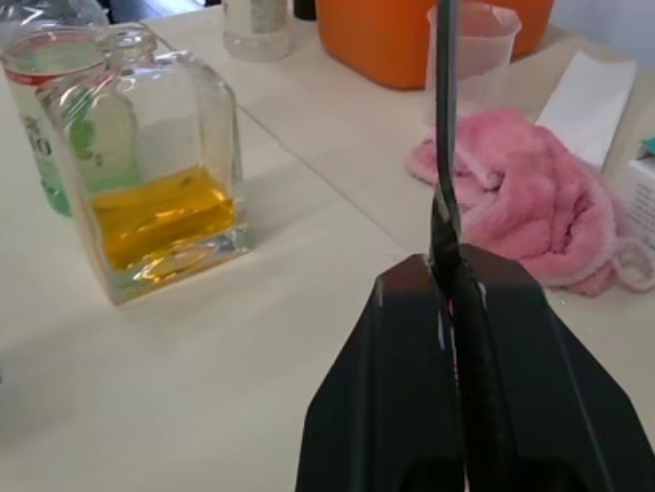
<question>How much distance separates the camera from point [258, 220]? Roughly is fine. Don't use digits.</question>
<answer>forty-three centimetres</answer>
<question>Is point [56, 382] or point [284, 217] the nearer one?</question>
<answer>point [56, 382]</answer>
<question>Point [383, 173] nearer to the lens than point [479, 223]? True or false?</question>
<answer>false</answer>
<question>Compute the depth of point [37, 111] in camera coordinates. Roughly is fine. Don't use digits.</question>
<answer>thirty-eight centimetres</answer>
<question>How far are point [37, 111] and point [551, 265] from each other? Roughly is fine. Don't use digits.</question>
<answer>thirty-one centimetres</answer>
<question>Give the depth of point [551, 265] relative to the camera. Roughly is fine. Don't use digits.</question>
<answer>thirty-six centimetres</answer>
